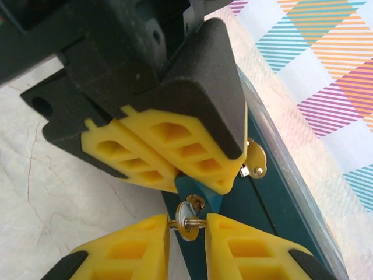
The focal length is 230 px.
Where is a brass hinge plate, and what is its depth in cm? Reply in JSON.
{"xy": [255, 160], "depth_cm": 11.9}
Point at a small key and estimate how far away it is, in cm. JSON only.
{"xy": [186, 220], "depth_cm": 8.9}
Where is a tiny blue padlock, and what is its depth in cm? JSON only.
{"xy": [200, 191], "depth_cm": 9.4}
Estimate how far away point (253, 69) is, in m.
0.45
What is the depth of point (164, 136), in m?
0.07
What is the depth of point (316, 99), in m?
0.48
